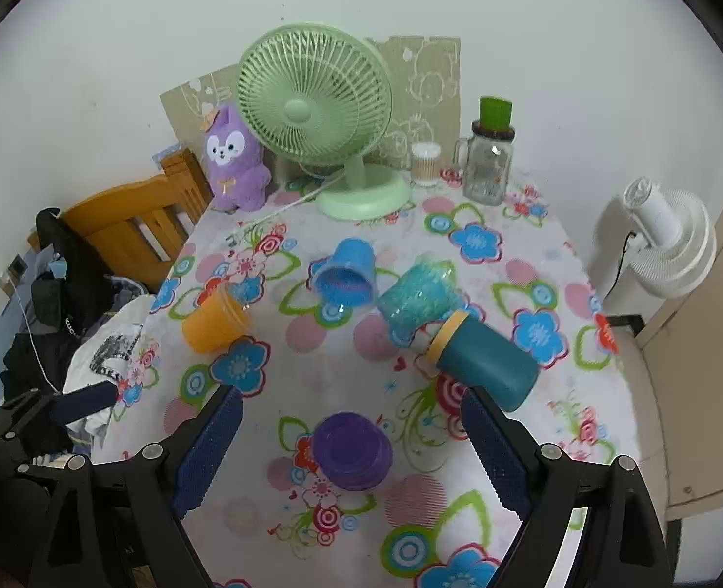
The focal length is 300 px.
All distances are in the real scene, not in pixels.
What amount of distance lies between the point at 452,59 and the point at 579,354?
20.29 inches

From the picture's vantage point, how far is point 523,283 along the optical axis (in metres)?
0.372

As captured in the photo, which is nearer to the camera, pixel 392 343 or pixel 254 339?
pixel 392 343

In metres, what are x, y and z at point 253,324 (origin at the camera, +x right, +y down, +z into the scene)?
(-0.144, 0.040, 0.382)

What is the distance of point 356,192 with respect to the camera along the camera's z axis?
507mm

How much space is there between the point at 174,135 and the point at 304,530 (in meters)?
0.747

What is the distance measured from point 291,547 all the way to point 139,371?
330 mm

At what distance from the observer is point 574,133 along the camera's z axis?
1.513ft

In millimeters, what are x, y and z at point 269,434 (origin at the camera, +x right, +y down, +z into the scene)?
(-99, 150, 288)

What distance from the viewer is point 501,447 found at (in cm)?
7.9

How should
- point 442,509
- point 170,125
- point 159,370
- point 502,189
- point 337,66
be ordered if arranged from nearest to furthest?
point 442,509, point 337,66, point 159,370, point 502,189, point 170,125

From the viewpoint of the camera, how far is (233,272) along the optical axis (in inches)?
17.84

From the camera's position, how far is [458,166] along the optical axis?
22.66 inches

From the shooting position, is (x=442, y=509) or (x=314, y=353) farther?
(x=314, y=353)

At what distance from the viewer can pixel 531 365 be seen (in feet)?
0.816

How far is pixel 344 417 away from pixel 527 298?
0.945 feet

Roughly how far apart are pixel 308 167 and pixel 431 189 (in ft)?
0.864

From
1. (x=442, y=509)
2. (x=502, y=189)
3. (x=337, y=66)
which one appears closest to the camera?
(x=442, y=509)

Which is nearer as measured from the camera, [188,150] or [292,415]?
[292,415]

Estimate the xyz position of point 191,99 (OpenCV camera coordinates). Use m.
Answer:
(-0.343, -0.407, 0.448)

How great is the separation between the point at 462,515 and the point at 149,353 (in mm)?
462

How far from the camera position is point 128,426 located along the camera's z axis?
0.962ft

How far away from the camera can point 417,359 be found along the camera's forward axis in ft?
1.068
